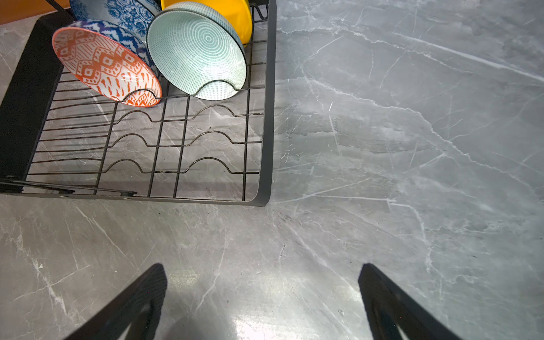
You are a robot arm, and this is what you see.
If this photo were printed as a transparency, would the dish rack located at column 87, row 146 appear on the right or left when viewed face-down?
right

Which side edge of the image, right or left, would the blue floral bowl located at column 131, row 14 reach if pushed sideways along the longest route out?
right

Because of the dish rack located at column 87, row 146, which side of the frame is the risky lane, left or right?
left

